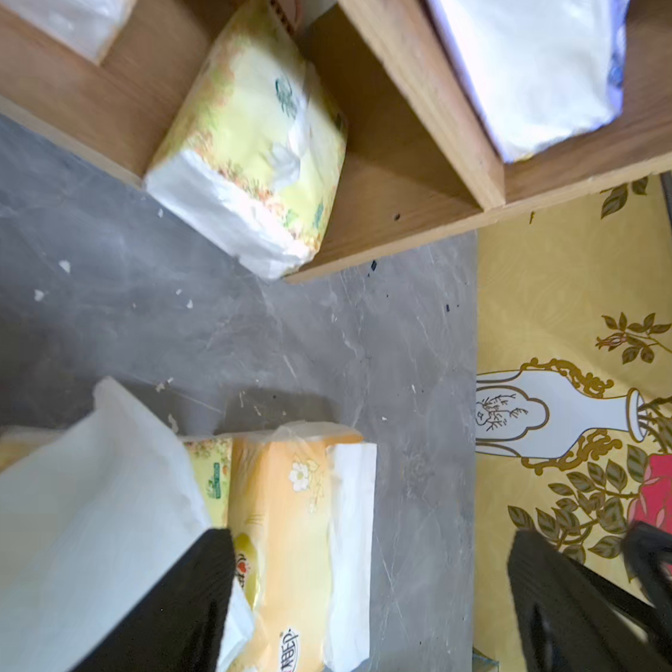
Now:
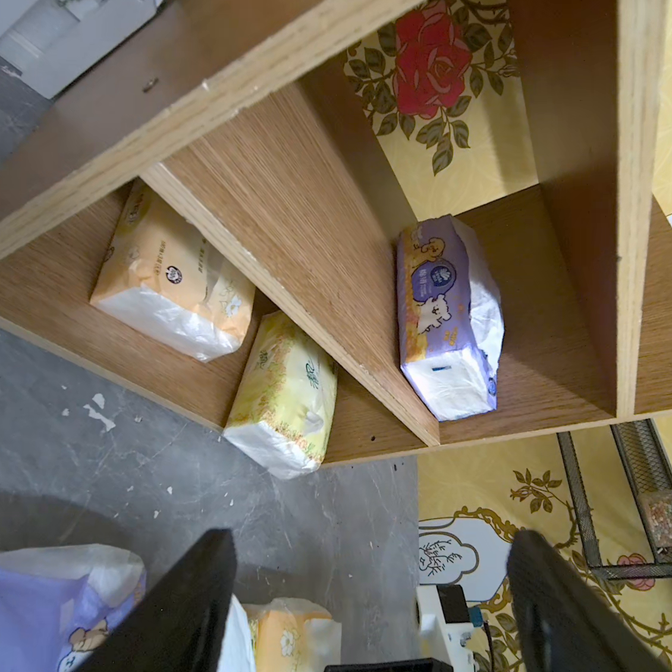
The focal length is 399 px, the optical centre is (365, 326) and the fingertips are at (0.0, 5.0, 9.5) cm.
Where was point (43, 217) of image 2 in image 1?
out of view
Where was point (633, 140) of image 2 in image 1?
out of view
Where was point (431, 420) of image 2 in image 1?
[492, 160]
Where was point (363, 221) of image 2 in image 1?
out of view
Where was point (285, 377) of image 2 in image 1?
[233, 87]
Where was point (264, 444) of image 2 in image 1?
[208, 203]
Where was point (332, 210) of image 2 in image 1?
out of view
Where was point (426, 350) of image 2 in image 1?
out of view
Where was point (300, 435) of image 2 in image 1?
[268, 190]
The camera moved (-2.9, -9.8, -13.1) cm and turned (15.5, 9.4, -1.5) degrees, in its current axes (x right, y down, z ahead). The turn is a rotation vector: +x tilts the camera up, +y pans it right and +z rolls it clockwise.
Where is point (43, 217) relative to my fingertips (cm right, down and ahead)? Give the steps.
In image 1: out of view, so can't triangulate
Estimated depth ~ 15.6 cm
Right of the camera ~ -12.6 cm
Down from the camera ~ -4.0 cm
Offset = (right, down, depth) - fingertips = (-12.6, -4.0, 15.6) - (0.0, 5.0, 9.5) = (-12.6, -9.0, 6.1) cm
Would the fingertips close on that exact spot? no
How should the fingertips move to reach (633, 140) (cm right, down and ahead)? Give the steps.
In image 1: out of view, so can't triangulate
Estimated depth ~ 13.1 cm
Right of the camera ~ 8.8 cm
Down from the camera ~ -5.7 cm
Offset = (right, down, depth) - fingertips = (8.8, -5.7, 13.1) - (0.0, 5.0, 9.5) = (8.8, -10.7, 3.6) cm
Would the fingertips close on that exact spot? no
